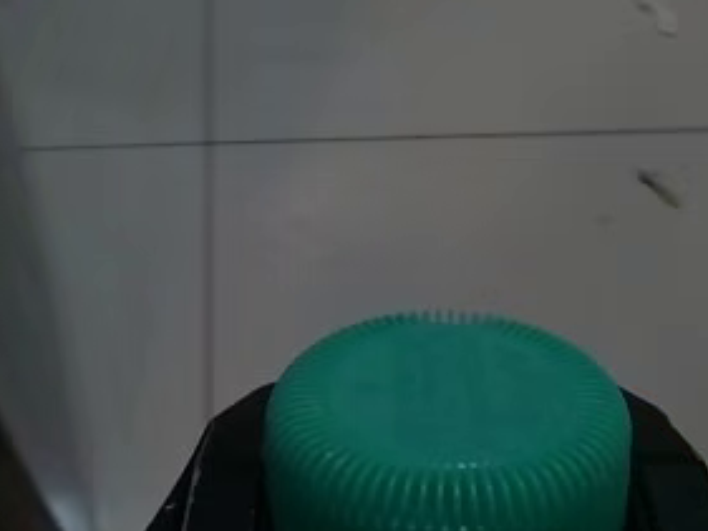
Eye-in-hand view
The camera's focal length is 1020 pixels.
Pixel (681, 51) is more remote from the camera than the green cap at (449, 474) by 86 centimetres.
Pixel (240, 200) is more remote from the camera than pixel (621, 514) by 76 centimetres.
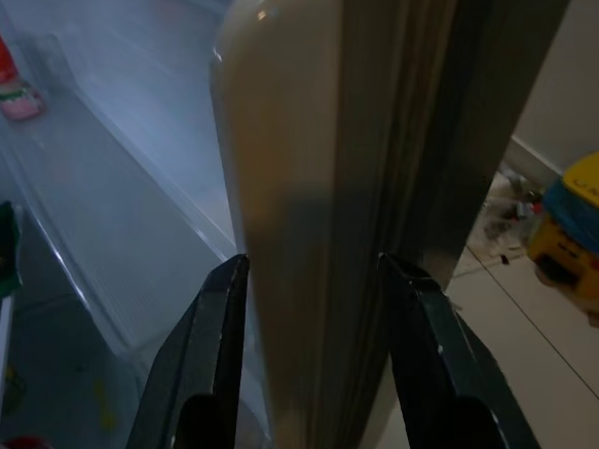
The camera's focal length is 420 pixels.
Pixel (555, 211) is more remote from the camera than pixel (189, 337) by 80 centimetres.
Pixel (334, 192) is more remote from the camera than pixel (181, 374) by 6 centimetres.
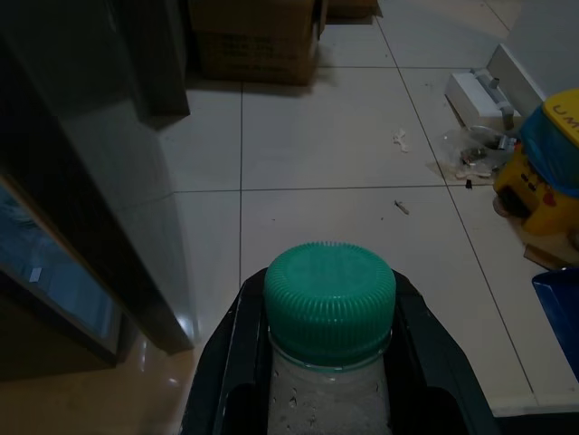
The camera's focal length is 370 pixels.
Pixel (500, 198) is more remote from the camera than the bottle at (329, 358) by 81 centimetres.
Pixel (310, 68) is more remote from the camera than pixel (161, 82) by 16 centimetres.
